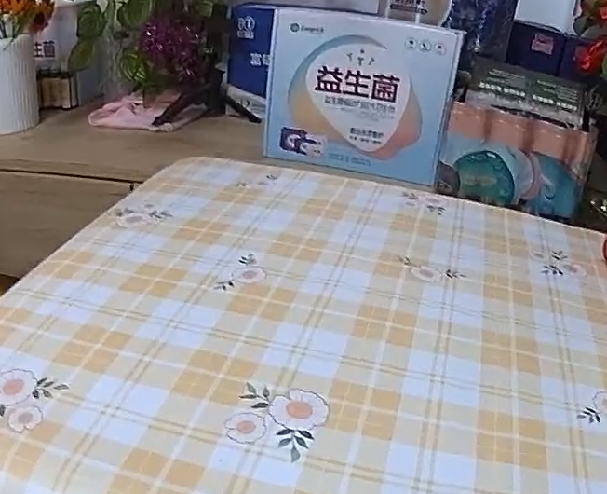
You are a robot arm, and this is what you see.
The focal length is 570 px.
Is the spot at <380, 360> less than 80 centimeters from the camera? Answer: Yes.
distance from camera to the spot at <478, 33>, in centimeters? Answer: 83.7 centimeters.
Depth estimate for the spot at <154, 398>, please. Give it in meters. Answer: Approximately 0.374 meters.
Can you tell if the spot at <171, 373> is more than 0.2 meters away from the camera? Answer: Yes.
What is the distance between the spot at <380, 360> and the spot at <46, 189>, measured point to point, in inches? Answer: Roughly 29.4 inches in a straight line.
